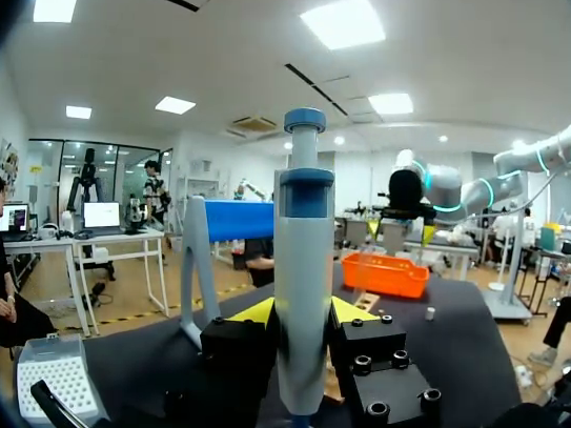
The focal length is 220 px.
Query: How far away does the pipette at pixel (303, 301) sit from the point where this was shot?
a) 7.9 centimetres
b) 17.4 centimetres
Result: a
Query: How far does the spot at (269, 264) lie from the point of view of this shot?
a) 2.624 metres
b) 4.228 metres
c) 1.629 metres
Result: c
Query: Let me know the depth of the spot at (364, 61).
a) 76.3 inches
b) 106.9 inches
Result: a
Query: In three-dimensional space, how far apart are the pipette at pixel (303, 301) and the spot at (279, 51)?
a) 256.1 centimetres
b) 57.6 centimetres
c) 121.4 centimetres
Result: a
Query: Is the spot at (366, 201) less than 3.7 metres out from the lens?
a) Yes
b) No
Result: b
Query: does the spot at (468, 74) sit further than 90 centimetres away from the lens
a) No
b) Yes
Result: b
